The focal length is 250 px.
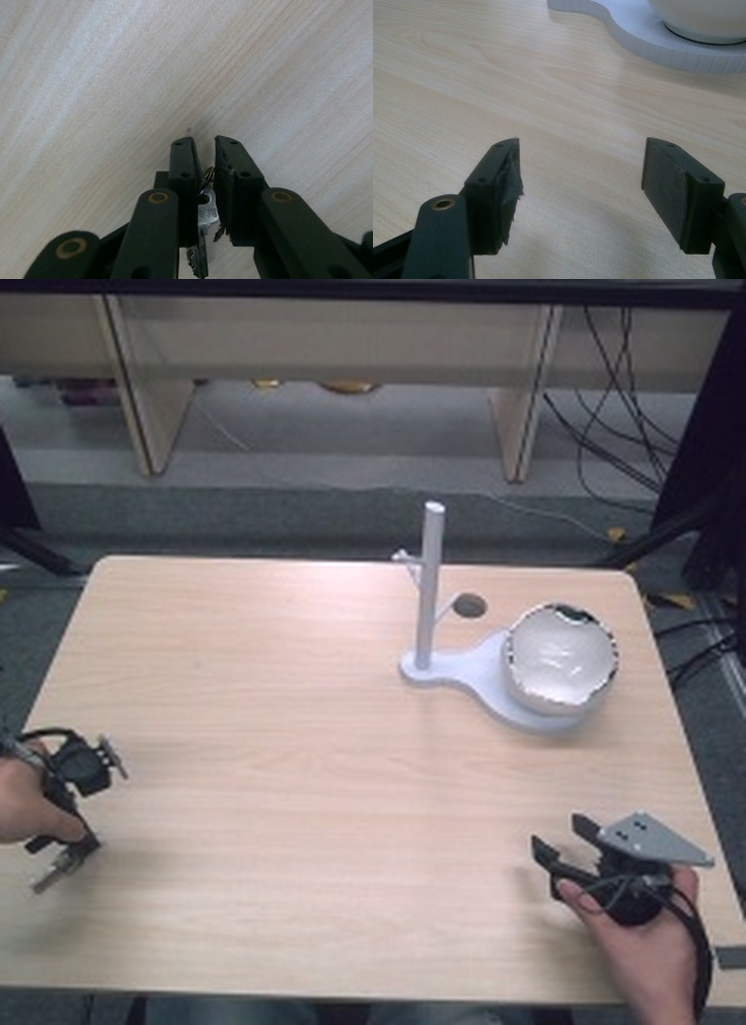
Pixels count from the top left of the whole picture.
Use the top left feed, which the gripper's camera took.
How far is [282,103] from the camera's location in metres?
0.117

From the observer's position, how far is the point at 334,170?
12.7 centimetres

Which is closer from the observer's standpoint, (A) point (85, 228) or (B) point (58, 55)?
(B) point (58, 55)

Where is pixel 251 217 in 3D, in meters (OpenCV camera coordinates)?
(0.019, 0.024, 0.076)

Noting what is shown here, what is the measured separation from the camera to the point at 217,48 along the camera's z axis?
109mm

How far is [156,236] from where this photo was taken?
0.182 feet

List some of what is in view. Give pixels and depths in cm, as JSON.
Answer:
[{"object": "key", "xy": [205, 210], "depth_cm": 9.5}]

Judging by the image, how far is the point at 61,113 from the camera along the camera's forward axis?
11.3 cm

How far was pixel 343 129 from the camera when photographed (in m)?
0.122

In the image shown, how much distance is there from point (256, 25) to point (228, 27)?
0.038 ft

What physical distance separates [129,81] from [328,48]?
8.9 centimetres

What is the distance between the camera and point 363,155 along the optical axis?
126 mm

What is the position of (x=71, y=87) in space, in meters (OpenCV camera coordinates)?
(-0.051, -0.023, 0.110)

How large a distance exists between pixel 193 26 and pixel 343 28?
0.214 feet

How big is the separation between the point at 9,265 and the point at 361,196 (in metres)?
0.190

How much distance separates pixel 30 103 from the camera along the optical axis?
0.111 metres

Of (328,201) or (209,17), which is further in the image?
(328,201)

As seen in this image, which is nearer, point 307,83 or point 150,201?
point 150,201
